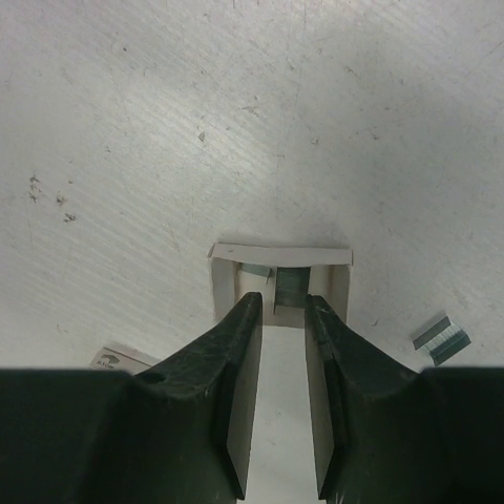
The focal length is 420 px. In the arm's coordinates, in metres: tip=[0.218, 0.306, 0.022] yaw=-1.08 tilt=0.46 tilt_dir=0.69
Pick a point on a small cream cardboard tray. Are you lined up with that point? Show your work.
Small cream cardboard tray: at (329, 263)
Going straight down, the gripper lands at: (287, 281)
Offset right in the picture ≈ 0.015 m
Offset up in the picture ≈ 0.010 m
Picture right, in the arm's axes = (cos(yaw), sin(yaw)) = (cos(-1.08), sin(-1.08)) = (0.471, -0.882)
Picture up, in the arm's axes = (-sin(yaw), cos(yaw)) = (0.882, 0.471)
Move = offset right · picture right + offset up · picture up = 0.015 · (0.471, -0.882) + 0.010 · (0.882, 0.471) = (0.016, -0.009) m
New position = tip + move = (0.218, 0.306) + (0.016, -0.009) = (0.234, 0.297) m
Length of the move = √(0.016² + (-0.009)²) = 0.018 m
Lined up (within 0.02 m)? 0.018 < 0.02, so yes
